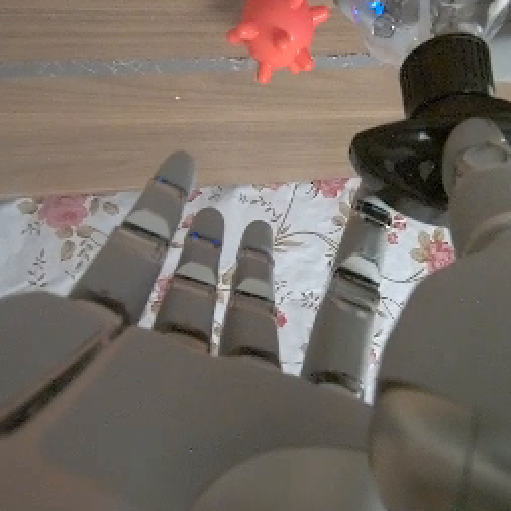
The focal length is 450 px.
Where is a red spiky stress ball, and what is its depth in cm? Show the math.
Position in the image: (275, 19)
Endpoints: (240, 15), (315, 33)
Apparent size = √((315 − 240)² + (33 − 15)²) = 77 px
Physical size ≈ 5.1 cm
Depth = focal length × physical size / apparent size = 450 × 5.1 / 77 = 29.8 cm
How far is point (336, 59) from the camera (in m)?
0.405
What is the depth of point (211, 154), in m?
0.544
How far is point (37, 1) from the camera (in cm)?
30.4
